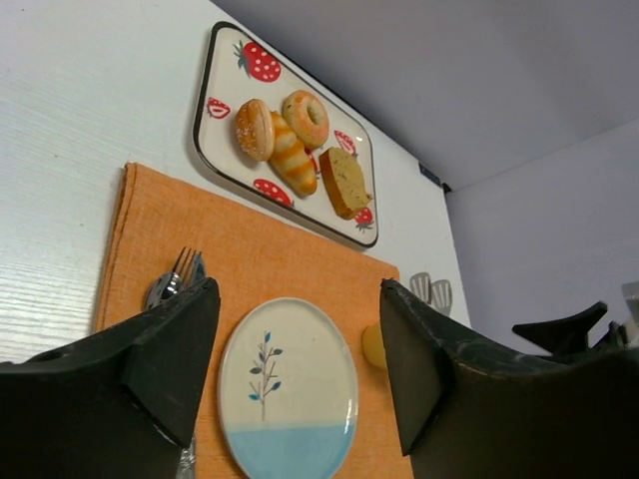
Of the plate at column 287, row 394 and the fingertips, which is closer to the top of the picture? the fingertips
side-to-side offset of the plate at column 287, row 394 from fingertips left 0.9 in
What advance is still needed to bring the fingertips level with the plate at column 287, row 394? 2.4 in
